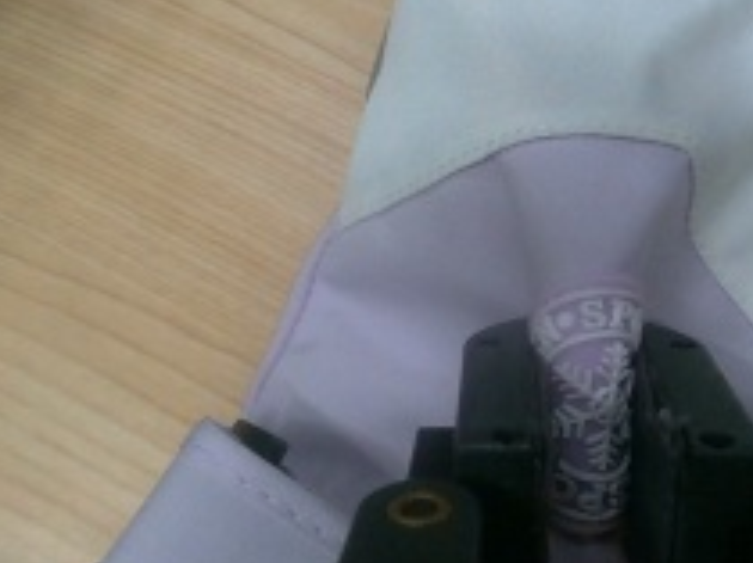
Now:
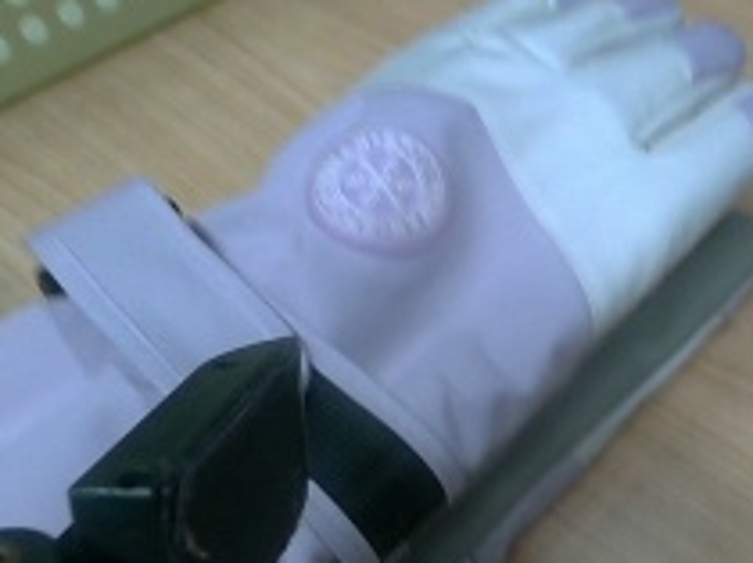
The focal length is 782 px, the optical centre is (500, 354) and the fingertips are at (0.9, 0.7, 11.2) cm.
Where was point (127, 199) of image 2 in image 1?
[197, 467]
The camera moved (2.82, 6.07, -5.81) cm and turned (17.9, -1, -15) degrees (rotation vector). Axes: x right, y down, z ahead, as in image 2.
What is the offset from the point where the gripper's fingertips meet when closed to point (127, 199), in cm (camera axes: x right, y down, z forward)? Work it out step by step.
Same point in image 1: (197, 467)
Lens distortion: small
Corrected for the turn = (197, 467) rotated by (-17.9, 1, 15) degrees = (134, 641)
Disparity in y = 641 - 199 = 442 px
Pixels from centre = 641 - 354 = 287 px
Depth = (focal length * move down - pixels from centre * move ahead) / disparity = (782 * 6.07 - 287 * (-5.81)) / 442 = (4746.74 - (-1667.47)) / 442 = 6414.21 / 442 = 14.5 cm
Right of the camera = (x - centre x) * depth / focal length = (127 - 500) * 14.5 / 782 = -6.9 cm
Down from the camera = (y - centre y) * depth / focal length = (199 - 354) * 14.5 / 782 = -2.9 cm
From the fingertips = (right, down, depth) - fingertips = (-6.9, -2.9, 14.5) - (0.9, 0.7, 11.2) = (-7.8, -3.6, 3.3) cm
If I closed now, would that point be between the fingertips? no
